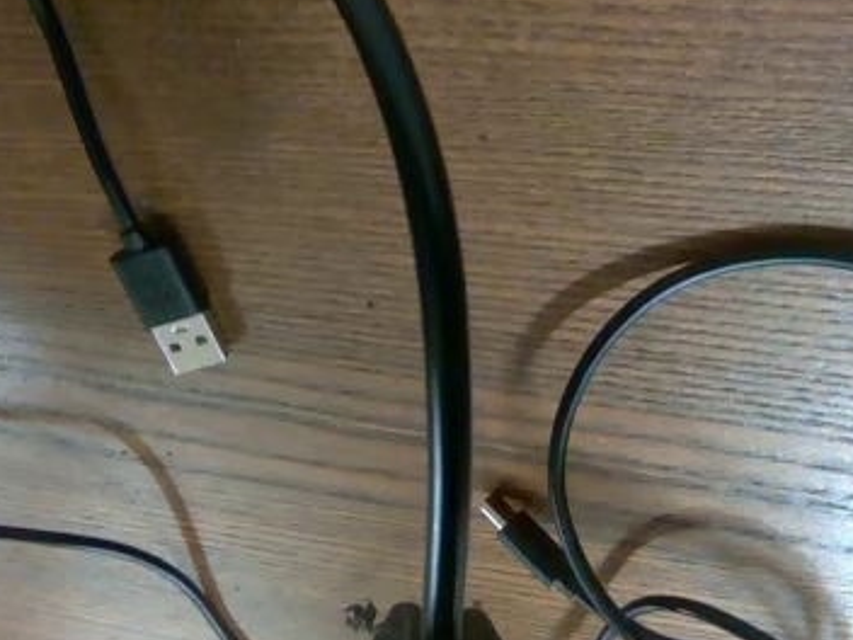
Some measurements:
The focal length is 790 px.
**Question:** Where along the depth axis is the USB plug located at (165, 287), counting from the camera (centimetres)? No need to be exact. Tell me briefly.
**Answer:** Looking through the camera, the USB plug located at (165, 287) is about 16 cm away.

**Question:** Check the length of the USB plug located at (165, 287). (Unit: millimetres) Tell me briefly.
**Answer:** The longest side of the USB plug located at (165, 287) is approximately 33 mm.

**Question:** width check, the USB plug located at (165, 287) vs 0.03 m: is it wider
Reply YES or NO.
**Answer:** NO

